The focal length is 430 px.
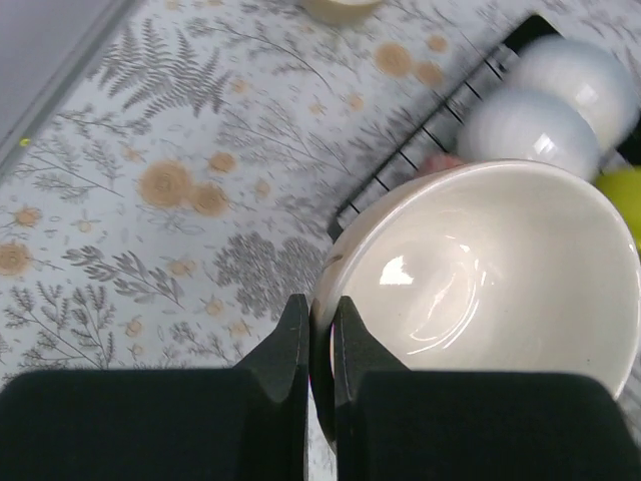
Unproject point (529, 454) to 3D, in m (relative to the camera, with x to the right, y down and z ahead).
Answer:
(0.015, 0.015, 0.030)

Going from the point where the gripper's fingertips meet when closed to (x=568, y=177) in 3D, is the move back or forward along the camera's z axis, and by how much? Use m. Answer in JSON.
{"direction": "back", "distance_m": 0.020}

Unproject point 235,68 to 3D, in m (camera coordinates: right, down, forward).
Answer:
(-0.084, -0.170, 0.431)

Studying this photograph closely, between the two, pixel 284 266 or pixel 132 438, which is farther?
pixel 284 266

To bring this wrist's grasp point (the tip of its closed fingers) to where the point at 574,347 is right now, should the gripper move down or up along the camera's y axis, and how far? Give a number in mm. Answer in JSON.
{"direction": "down", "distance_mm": 21}

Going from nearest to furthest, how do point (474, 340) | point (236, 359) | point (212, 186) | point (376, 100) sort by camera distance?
point (474, 340), point (236, 359), point (212, 186), point (376, 100)

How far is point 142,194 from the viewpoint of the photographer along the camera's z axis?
394mm

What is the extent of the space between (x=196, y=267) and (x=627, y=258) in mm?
326

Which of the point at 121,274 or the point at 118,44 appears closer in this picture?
the point at 121,274

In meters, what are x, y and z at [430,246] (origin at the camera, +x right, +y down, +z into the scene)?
(0.045, 0.002, 0.176)

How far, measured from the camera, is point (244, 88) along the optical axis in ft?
1.401

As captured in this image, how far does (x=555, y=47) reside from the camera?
0.347 metres

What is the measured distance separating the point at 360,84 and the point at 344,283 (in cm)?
36.9

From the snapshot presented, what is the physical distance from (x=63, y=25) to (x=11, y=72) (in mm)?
68

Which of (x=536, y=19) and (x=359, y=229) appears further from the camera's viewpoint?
(x=536, y=19)

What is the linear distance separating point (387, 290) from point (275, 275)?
0.746ft

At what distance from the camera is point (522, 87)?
0.358m

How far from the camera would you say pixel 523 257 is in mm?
170

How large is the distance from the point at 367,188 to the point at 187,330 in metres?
0.209

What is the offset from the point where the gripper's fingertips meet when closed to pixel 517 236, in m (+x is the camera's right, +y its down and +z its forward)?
(0.075, -0.022, 0.017)

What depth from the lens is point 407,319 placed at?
0.182 metres

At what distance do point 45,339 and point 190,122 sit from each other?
0.745 feet

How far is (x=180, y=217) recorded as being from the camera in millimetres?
394

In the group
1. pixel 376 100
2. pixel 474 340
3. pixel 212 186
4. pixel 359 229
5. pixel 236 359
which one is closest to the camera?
pixel 359 229

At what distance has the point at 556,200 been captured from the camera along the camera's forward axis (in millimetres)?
142

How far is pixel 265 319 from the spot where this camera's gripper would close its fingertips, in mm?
246

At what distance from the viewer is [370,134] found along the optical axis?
43.3 centimetres
